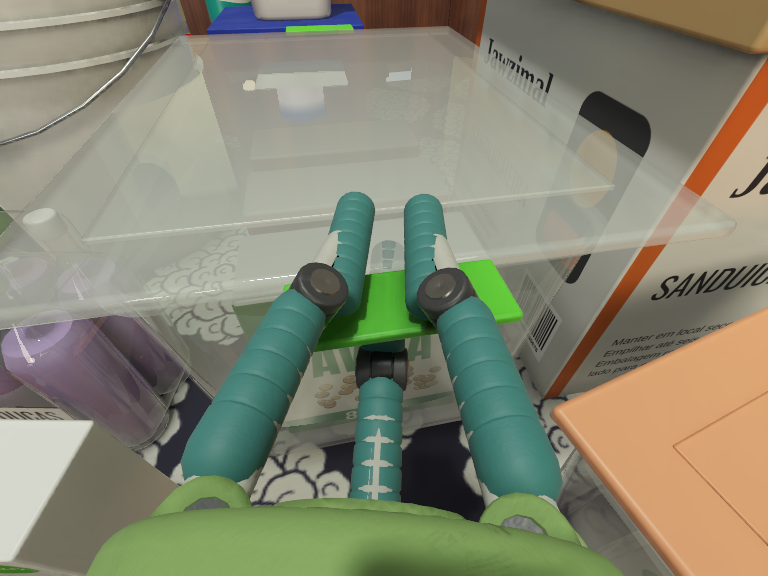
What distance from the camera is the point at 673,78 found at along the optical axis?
198 mm

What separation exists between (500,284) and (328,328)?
0.181ft

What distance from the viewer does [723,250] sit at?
25.1cm

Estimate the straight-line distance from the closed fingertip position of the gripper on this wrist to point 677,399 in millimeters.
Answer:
145

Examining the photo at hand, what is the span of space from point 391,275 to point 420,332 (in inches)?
0.92

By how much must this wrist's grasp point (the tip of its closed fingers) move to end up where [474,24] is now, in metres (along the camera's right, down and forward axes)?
(0.429, -1.238, 1.597)

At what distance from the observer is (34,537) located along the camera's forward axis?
163 mm

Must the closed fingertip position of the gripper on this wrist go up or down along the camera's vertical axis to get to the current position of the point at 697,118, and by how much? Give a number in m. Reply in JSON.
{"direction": "up", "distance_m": 0.072}

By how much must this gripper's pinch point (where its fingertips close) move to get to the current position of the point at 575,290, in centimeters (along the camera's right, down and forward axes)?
(15.9, 1.8, 17.4)

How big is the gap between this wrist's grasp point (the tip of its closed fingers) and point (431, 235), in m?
0.024

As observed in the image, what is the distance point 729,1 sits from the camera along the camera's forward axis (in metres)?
0.154

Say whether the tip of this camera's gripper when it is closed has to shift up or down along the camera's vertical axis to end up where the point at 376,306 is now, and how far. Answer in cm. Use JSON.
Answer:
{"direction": "down", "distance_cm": 2.2}

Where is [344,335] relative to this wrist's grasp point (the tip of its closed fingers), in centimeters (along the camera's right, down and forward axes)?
(-1.2, 2.9, -2.9)

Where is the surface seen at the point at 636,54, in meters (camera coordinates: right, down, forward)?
(0.152, -0.141, 0.219)

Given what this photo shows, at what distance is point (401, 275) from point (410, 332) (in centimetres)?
2.3

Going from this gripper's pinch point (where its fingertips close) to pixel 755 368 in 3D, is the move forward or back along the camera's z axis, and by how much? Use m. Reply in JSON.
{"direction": "forward", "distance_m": 0.040}

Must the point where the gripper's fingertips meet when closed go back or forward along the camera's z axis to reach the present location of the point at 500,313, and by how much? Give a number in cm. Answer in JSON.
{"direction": "back", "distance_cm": 2.3}

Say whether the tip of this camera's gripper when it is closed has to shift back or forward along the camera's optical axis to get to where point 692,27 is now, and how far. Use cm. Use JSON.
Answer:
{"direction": "forward", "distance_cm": 4.1}

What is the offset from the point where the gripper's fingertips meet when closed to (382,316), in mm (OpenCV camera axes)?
(-2, 24, -24)

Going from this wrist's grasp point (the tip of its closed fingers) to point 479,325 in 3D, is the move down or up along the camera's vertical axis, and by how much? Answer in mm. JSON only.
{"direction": "down", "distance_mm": 24}
